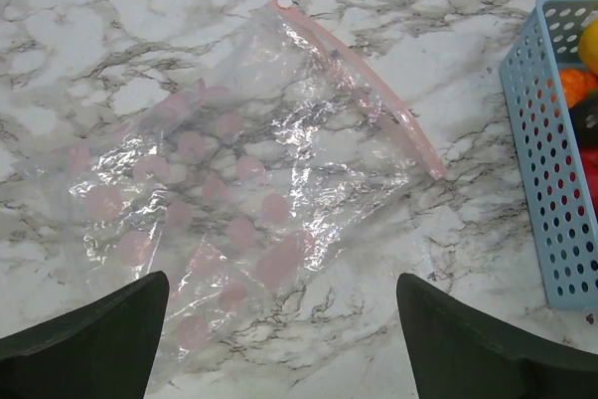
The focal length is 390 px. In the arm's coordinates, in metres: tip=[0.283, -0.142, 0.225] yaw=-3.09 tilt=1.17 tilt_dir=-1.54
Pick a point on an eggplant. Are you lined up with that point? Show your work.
Eggplant: at (592, 113)
Going straight down, the gripper lands at: (280, 322)
Gap right in the image ≈ 0.250 m
Gap up in the image ≈ 0.158 m
Image right, in the arm's axes = (cos(yaw), sin(yaw)) = (cos(-3.09), sin(-3.09)) = (-0.999, -0.052)
Image up, in the arm's axes = (-sin(yaw), cos(yaw)) = (0.052, -0.999)
Move = gap right × image right + gap up × image up = 0.250 × (-0.999, -0.052) + 0.158 × (0.052, -0.999) = (-0.242, -0.171) m
New position = tip + move = (0.283, -0.142) + (-0.242, -0.171) = (0.041, -0.313) m
Distance to move = √((-0.242)² + (-0.171)²) = 0.296 m
Lined up (within 0.02 m)? 0.296 ≥ 0.02, so no
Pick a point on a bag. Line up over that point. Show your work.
Bag: at (232, 188)
Going straight down, the gripper lands at: (280, 322)
Gap right in the image ≈ -0.047 m
Gap up in the image ≈ 0.128 m
Image right, in the arm's axes = (cos(yaw), sin(yaw)) = (cos(-3.09), sin(-3.09)) = (-0.999, -0.052)
Image up, in the arm's axes = (-sin(yaw), cos(yaw)) = (0.052, -0.999)
Move = gap right × image right + gap up × image up = -0.047 × (-0.999, -0.052) + 0.128 × (0.052, -0.999) = (0.054, -0.125) m
New position = tip + move = (0.283, -0.142) + (0.054, -0.125) = (0.337, -0.267) m
Distance to move = √(0.054² + (-0.125)²) = 0.136 m
Already lined up (within 0.02 m)? 0.136 ≥ 0.02, so no
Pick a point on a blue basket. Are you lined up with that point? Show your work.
Blue basket: at (572, 260)
Going straight down, the gripper lands at: (280, 322)
Gap right in the image ≈ 0.244 m
Gap up in the image ≈ 0.047 m
Image right, in the arm's axes = (cos(yaw), sin(yaw)) = (cos(-3.09), sin(-3.09)) = (-0.999, -0.052)
Image up, in the arm's axes = (-sin(yaw), cos(yaw)) = (0.052, -0.999)
Move = gap right × image right + gap up × image up = 0.244 × (-0.999, -0.052) + 0.047 × (0.052, -0.999) = (-0.241, -0.060) m
New position = tip + move = (0.283, -0.142) + (-0.241, -0.060) = (0.042, -0.202) m
Distance to move = √((-0.241)² + (-0.060)²) = 0.248 m
Lined up (within 0.02 m)? 0.248 ≥ 0.02, so no
